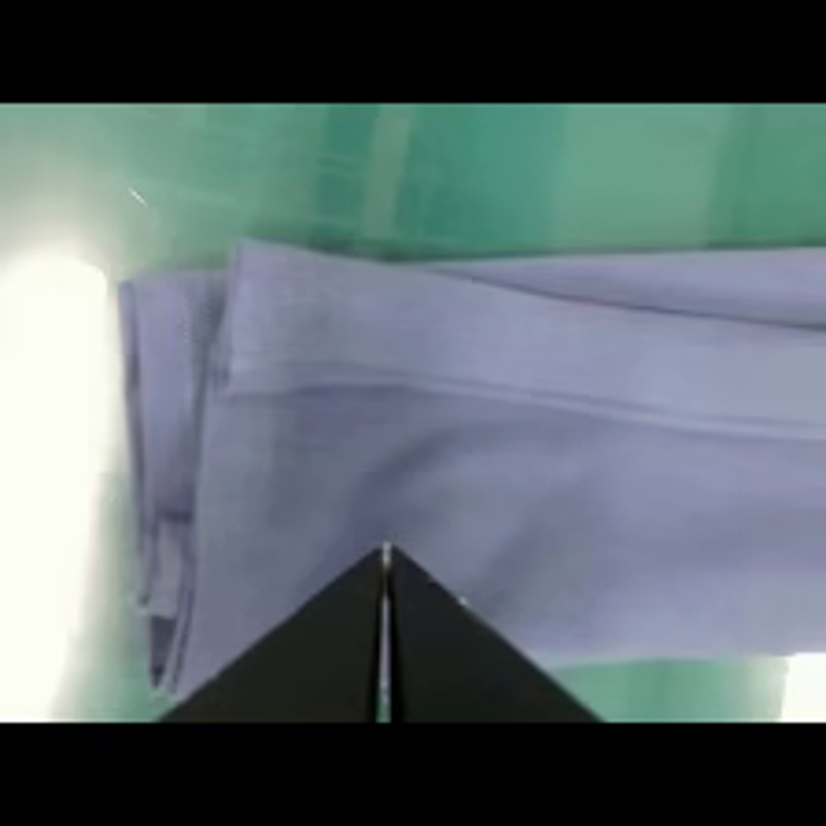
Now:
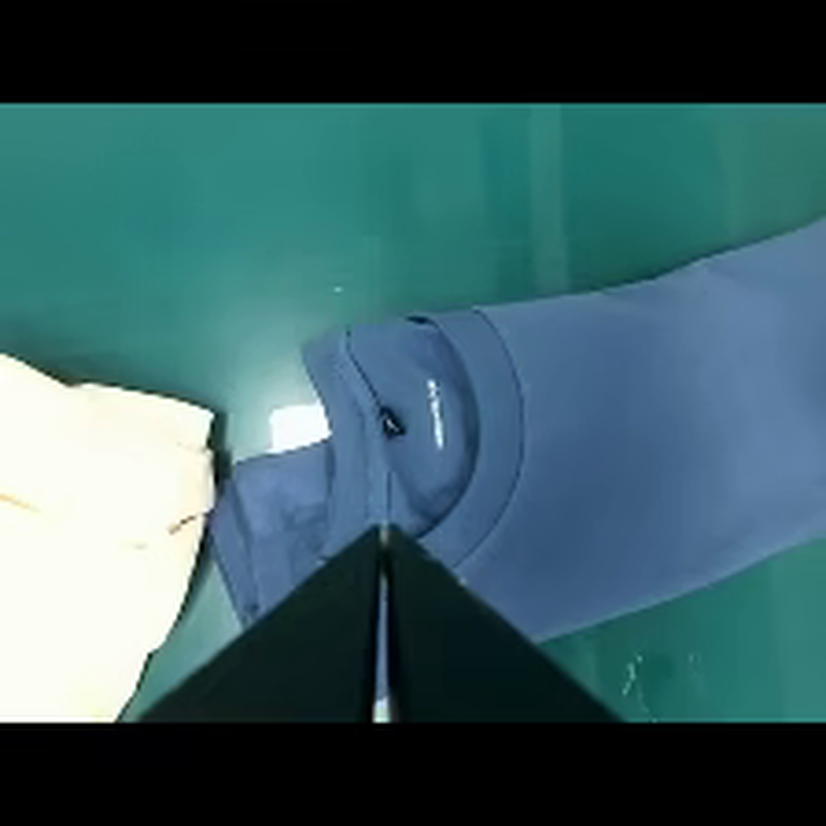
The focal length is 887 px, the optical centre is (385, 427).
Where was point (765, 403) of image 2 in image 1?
out of view
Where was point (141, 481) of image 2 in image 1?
out of view
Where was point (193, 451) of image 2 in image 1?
out of view
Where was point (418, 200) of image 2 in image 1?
out of view
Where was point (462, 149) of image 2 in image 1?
out of view
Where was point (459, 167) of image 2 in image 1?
out of view
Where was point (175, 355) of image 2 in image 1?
out of view
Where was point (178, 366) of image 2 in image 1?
out of view
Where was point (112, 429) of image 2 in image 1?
out of view
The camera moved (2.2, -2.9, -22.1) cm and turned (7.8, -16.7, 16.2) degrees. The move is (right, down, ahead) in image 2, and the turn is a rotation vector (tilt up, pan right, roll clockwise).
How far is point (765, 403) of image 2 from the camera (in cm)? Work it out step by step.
In image 1: out of view, so can't triangulate
Depth by eye ≈ 44.5 cm
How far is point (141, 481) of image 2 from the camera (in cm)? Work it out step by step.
In image 1: out of view, so can't triangulate
Depth by eye ≈ 44.2 cm
